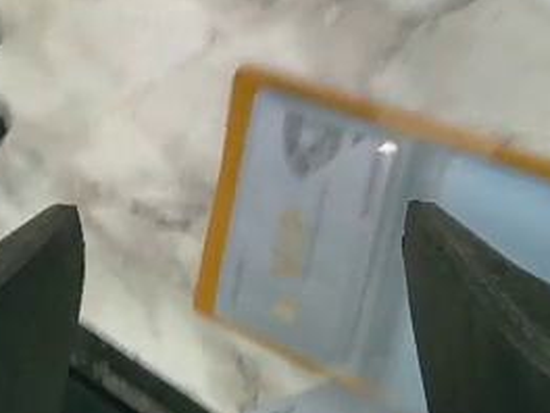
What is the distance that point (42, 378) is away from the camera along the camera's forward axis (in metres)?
0.121

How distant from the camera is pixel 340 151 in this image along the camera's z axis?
284 millimetres

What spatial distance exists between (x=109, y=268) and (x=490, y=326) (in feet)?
0.957

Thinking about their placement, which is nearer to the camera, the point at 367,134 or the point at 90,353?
the point at 367,134

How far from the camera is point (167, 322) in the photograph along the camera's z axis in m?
0.354

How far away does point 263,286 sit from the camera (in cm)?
31.9

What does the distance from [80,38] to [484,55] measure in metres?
0.174

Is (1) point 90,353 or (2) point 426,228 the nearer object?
(2) point 426,228

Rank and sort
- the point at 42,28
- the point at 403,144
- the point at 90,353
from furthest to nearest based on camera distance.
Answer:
1. the point at 90,353
2. the point at 42,28
3. the point at 403,144

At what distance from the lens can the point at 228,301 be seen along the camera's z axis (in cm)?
33.1

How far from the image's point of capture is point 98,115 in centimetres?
34.8

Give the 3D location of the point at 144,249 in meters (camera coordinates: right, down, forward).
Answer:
(-0.055, 0.018, 0.352)

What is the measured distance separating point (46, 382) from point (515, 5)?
0.620ft

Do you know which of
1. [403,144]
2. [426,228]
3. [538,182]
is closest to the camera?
[426,228]

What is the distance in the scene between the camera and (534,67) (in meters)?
0.252

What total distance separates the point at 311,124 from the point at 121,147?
0.318 feet

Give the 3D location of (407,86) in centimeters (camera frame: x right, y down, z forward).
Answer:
(4.5, -4.1, 27.5)

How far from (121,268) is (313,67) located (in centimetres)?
13.1

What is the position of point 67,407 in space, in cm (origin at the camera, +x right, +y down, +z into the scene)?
(-9.8, 9.4, 40.0)

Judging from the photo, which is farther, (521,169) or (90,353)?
(90,353)

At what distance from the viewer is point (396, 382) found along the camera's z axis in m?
0.304

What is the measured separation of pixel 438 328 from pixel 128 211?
0.251 metres

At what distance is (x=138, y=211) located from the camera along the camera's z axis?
348 mm
